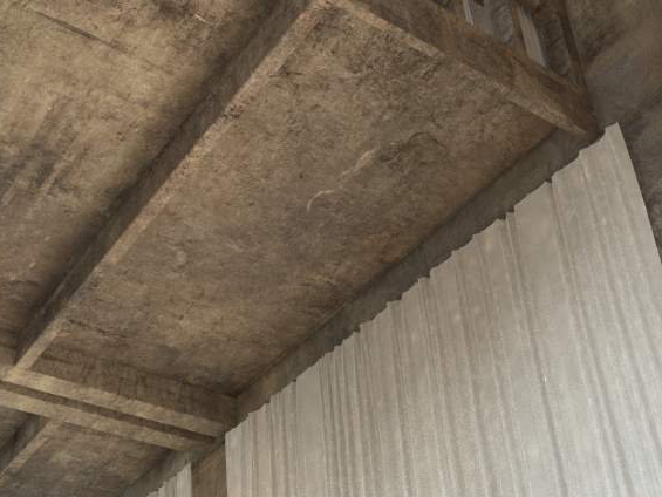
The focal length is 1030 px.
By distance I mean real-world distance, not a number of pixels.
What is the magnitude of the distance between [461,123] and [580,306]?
8.51ft

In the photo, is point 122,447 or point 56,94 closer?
point 56,94

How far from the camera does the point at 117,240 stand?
12.0 metres

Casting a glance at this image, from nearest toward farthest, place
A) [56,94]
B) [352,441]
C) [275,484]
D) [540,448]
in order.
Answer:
1. [540,448]
2. [56,94]
3. [352,441]
4. [275,484]

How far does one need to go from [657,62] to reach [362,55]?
2997mm

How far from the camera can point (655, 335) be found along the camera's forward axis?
378 inches

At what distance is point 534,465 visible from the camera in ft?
33.5

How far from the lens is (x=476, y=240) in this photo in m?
12.1

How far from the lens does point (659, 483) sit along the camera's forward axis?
897 cm

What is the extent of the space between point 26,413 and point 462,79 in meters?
8.94

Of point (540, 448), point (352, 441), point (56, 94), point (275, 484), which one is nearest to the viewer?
point (540, 448)

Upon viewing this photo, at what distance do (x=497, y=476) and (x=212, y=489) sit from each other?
21.0 feet

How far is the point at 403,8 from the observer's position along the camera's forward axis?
402 inches

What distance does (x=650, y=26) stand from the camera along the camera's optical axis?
1134 centimetres

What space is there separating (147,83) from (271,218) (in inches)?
100

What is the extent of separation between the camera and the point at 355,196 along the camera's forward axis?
1258 centimetres

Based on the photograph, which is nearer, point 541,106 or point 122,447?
point 541,106

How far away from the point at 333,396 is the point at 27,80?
5.56 m

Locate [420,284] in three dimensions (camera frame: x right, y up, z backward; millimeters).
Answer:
(1085, -446, -12751)

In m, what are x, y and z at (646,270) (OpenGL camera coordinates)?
(2.96, -0.22, -9.97)

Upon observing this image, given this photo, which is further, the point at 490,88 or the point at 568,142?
the point at 568,142

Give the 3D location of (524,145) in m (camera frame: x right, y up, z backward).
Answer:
(2.18, 1.13, -12.15)

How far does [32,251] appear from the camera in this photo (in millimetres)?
12901
